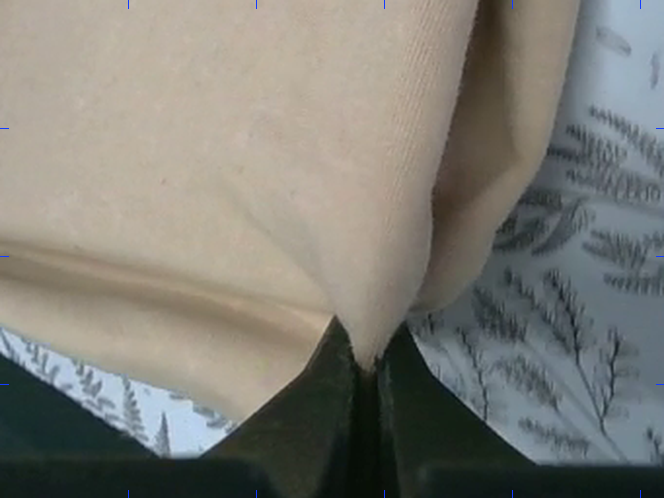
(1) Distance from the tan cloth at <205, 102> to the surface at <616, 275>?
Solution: About 4.3 in apart.
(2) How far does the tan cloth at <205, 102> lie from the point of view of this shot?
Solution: 7.7 in, roughly.
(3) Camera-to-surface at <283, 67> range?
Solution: Looks like 7.0 in.
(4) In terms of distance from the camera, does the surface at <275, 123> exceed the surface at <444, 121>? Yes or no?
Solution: yes
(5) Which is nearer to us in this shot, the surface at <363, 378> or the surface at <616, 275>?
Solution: Looks like the surface at <363, 378>.
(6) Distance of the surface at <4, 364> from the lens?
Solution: The camera is 14.2 in from the surface at <4, 364>.
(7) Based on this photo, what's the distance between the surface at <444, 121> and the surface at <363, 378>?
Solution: approx 2.1 in
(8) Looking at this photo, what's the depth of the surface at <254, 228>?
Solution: I'd say 7.3 in.
